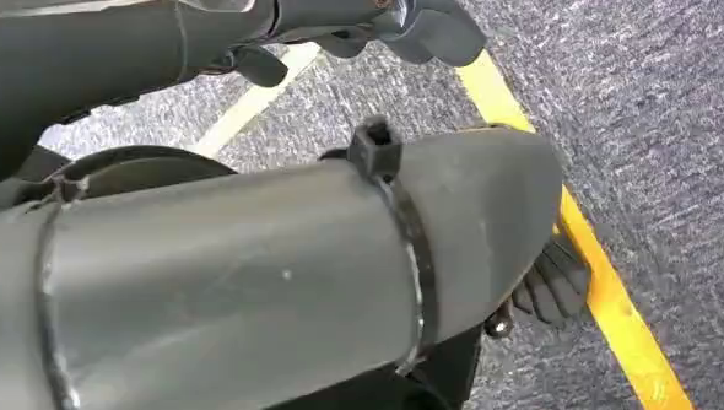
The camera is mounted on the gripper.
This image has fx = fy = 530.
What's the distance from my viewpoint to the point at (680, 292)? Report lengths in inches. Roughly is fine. About 17 in
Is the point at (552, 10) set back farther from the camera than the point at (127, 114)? No
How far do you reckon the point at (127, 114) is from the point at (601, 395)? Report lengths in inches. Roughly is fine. About 28 in
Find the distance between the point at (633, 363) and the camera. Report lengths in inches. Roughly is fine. About 17 in
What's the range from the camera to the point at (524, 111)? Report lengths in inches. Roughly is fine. About 19 in
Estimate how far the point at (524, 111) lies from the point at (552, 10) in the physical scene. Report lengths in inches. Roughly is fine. About 3 in
